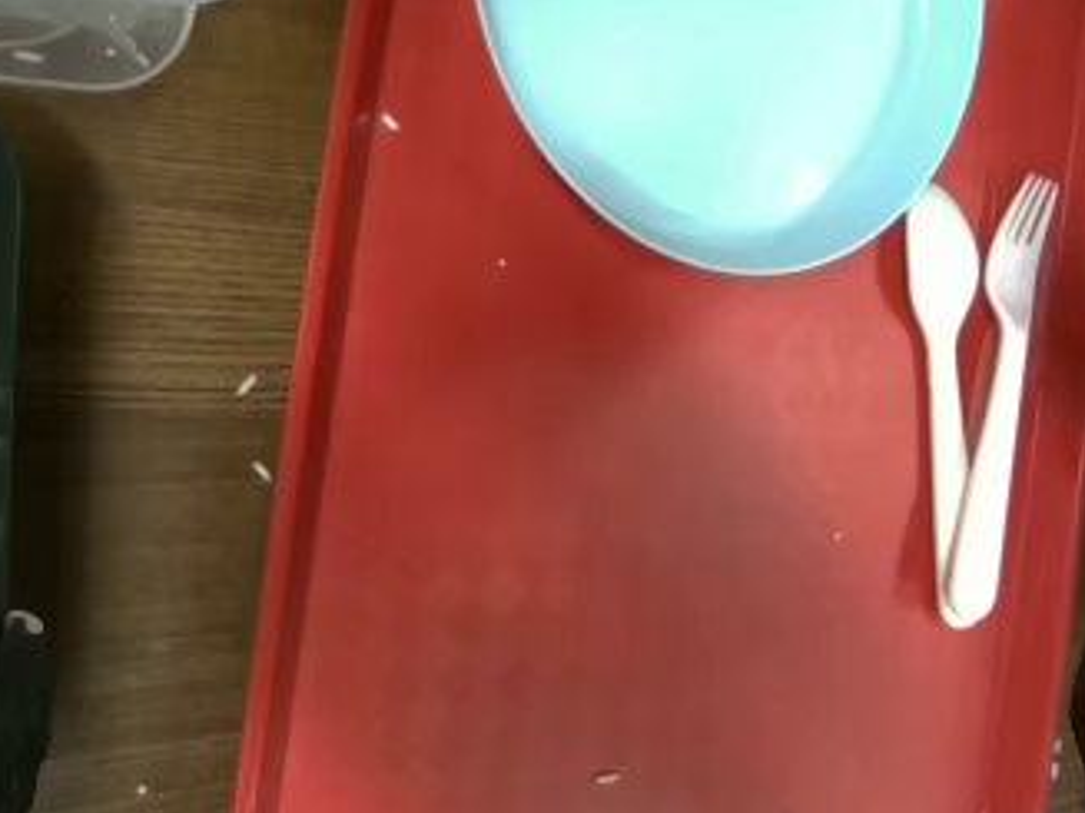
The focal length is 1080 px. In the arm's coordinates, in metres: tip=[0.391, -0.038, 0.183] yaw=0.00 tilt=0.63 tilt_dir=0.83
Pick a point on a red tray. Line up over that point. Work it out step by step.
Red tray: pixel (602, 582)
Where the gripper would land: (215, 402)
Offset right in the image ≈ 0.111 m
Offset up in the image ≈ -0.058 m
Image right, in the arm's axes = (cos(yaw), sin(yaw)) = (cos(0.00), sin(0.00)) = (1.000, 0.000)
Image up, in the arm's axes = (-sin(yaw), cos(yaw)) = (0.000, 1.000)
Move = offset right × image right + offset up × image up = 0.111 × (1.000, 0.000) + (-0.058) × (0.000, 1.000) = (0.111, -0.058) m
New position = tip + move = (0.391, -0.038) + (0.111, -0.058) = (0.502, -0.096) m
Distance to move = √(0.111² + (-0.058)²) = 0.125 m
Lined up before the move (within 0.02 m)? 0.125 ≥ 0.02, so no
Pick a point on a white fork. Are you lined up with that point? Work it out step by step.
White fork: pixel (1020, 237)
Where the gripper would land: (215, 402)
Offset right in the image ≈ 0.279 m
Offset up in the image ≈ 0.047 m
Image right, in the arm's axes = (cos(yaw), sin(yaw)) = (cos(0.00), sin(0.00)) = (1.000, 0.000)
Image up, in the arm's axes = (-sin(yaw), cos(yaw)) = (0.000, 1.000)
Move = offset right × image right + offset up × image up = 0.279 × (1.000, 0.000) + 0.047 × (0.000, 1.000) = (0.279, 0.047) m
New position = tip + move = (0.391, -0.038) + (0.279, 0.047) = (0.670, 0.009) m
Distance to move = √(0.279² + 0.047²) = 0.283 m
Lined up (within 0.02 m)? 0.283 ≥ 0.02, so no
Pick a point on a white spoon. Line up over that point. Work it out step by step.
White spoon: pixel (940, 237)
Where the gripper would land: (215, 402)
Offset right in the image ≈ 0.238 m
Offset up in the image ≈ 0.047 m
Image right, in the arm's axes = (cos(yaw), sin(yaw)) = (cos(0.00), sin(0.00)) = (1.000, 0.000)
Image up, in the arm's axes = (-sin(yaw), cos(yaw)) = (0.000, 1.000)
Move = offset right × image right + offset up × image up = 0.238 × (1.000, 0.000) + 0.047 × (0.000, 1.000) = (0.238, 0.047) m
New position = tip + move = (0.391, -0.038) + (0.238, 0.047) = (0.629, 0.009) m
Distance to move = √(0.238² + 0.047²) = 0.243 m
Lined up before the move (within 0.02 m)? 0.243 ≥ 0.02, so no
